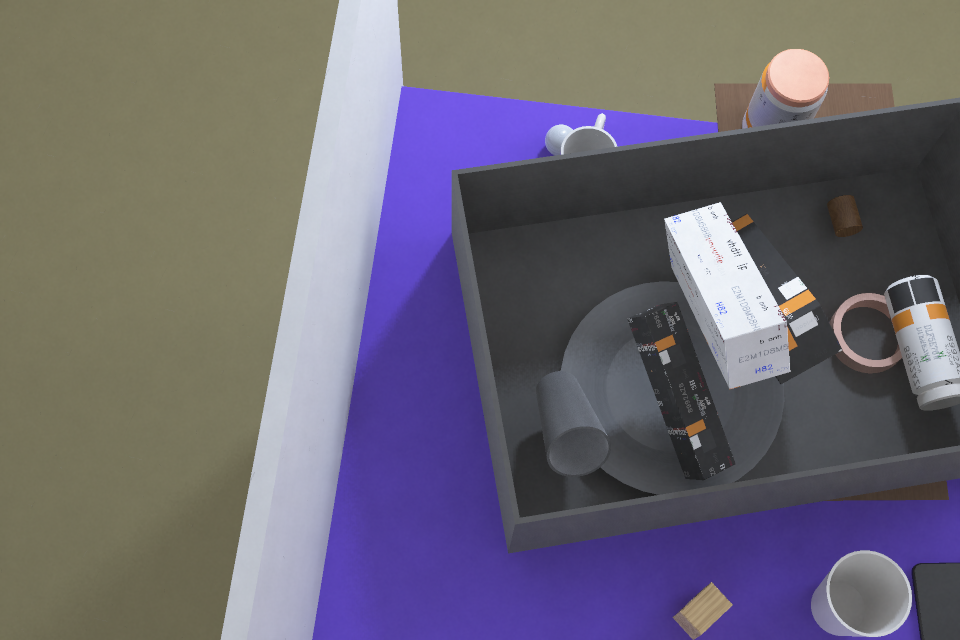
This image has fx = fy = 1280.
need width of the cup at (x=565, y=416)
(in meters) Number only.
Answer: 0.06
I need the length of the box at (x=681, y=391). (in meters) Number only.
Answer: 0.20
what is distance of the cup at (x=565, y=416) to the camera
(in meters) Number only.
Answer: 1.38
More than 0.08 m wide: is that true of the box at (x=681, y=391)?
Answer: No
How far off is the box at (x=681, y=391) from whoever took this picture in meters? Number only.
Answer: 1.42
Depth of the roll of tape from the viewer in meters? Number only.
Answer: 1.51
